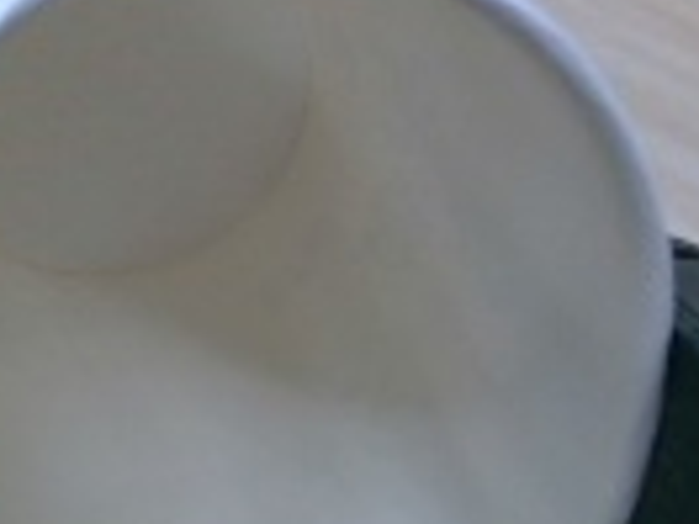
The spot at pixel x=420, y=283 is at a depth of 4.4 inches.
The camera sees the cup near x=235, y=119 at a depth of 5.4 inches.
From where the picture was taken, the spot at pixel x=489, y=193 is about 3.8 inches away.
